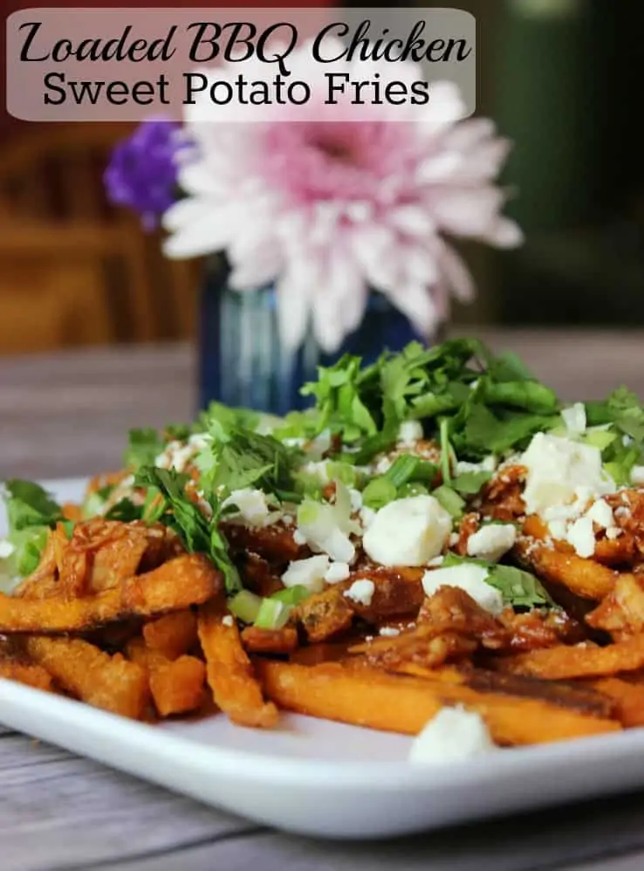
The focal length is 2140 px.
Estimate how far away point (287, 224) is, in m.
0.706
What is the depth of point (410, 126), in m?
0.710
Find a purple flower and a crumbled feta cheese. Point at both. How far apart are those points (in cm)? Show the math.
Purple flower: at (146, 170), depth ≈ 77.3 cm
Crumbled feta cheese: at (561, 472), depth ≈ 50.9 cm
Gap across the image ≈ 15.9 cm
Depth gap = 77.3 − 50.9 = 26.4 cm
Straight-line distance = √(gap across the image² + depth gap²) = √(15.9² + 26.4²) = 30.8 cm
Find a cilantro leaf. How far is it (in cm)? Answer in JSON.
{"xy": [190, 520], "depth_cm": 49.6}
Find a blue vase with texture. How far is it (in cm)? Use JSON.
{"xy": [262, 351], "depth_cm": 73.9}
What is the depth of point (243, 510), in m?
0.505
